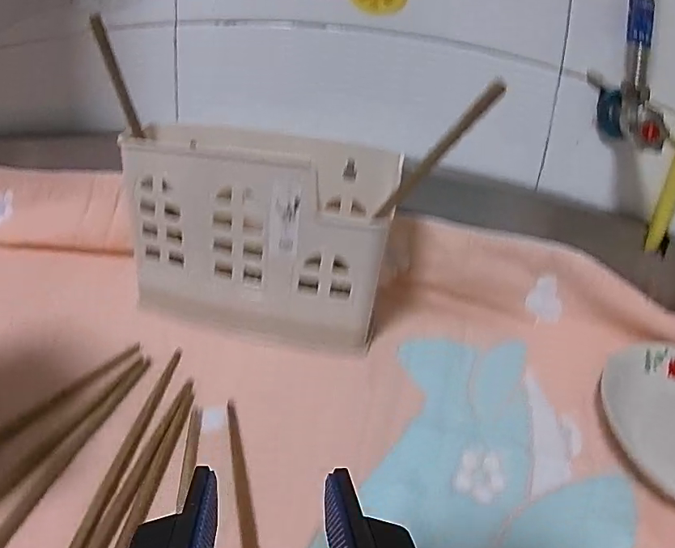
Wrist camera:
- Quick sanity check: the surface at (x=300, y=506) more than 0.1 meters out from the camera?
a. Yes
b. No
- a
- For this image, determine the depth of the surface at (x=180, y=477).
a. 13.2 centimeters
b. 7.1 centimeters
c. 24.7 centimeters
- c
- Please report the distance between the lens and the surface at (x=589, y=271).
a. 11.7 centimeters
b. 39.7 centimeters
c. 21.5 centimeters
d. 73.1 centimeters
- b
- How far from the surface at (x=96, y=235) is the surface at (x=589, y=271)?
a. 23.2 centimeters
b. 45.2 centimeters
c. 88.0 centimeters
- b
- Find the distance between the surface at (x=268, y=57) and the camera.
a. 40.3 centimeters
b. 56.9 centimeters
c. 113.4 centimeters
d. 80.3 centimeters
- a
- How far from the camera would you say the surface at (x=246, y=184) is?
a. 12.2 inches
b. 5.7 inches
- a
